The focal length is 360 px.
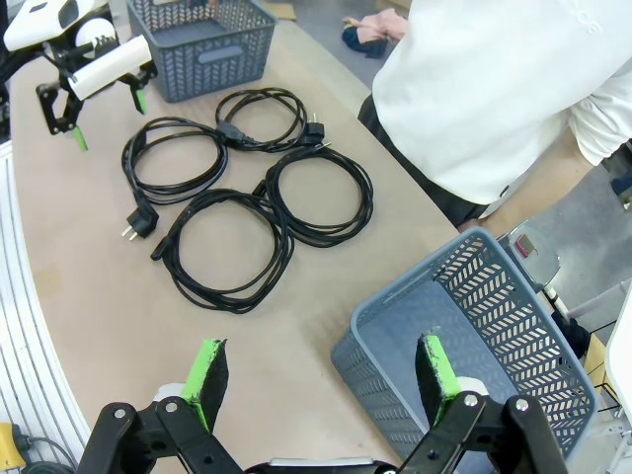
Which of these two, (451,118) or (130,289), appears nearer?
(130,289)

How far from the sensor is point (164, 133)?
529mm

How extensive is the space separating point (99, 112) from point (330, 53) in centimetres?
226.5

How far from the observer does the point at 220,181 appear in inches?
19.92

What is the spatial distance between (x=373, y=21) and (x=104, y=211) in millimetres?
2872

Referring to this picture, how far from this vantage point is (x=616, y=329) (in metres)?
0.546

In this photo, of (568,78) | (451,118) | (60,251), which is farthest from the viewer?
(451,118)

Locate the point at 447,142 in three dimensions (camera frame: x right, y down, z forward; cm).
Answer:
(21.2, -16.3, 53.3)

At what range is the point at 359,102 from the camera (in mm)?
2159

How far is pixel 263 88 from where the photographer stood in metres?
0.627

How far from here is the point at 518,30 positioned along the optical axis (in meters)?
0.335

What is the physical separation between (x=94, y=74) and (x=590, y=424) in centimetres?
63.2

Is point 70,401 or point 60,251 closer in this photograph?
point 70,401

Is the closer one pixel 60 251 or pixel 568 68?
pixel 568 68

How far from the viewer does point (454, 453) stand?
0.235 feet

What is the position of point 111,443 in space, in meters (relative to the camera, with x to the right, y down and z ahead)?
(-0.052, 0.051, 0.069)

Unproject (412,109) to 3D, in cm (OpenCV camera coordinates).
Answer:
(16.0, -22.5, 55.1)

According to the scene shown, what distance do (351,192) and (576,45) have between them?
39.2 centimetres

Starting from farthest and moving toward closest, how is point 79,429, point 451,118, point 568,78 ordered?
point 451,118 → point 568,78 → point 79,429

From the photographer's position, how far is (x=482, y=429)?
0.274ft

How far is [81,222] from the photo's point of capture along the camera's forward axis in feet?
1.397

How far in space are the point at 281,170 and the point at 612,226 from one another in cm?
302.0

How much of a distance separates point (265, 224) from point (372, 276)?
164mm
